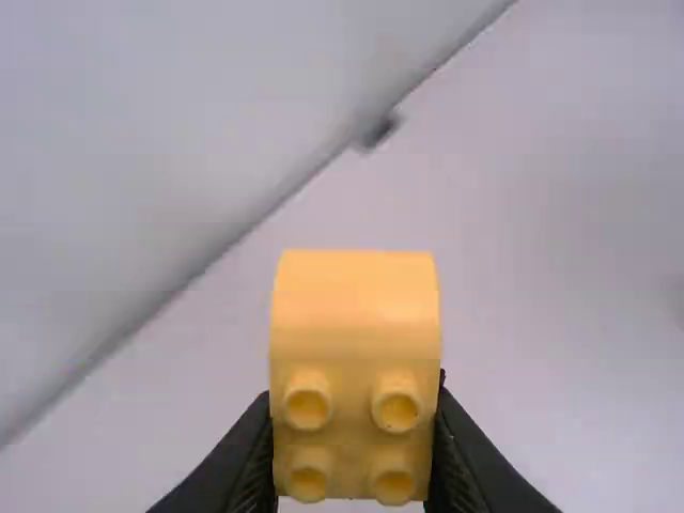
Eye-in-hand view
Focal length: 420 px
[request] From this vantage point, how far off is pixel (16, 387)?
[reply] about 16.0 inches
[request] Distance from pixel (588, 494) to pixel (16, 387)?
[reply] about 19.8 inches
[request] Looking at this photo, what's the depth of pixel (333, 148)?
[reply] about 19.0 inches
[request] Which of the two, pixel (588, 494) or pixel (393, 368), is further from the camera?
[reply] pixel (588, 494)
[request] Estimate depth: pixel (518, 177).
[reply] about 15.9 inches
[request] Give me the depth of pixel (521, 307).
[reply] about 13.4 inches
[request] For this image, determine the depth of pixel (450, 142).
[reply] about 17.6 inches
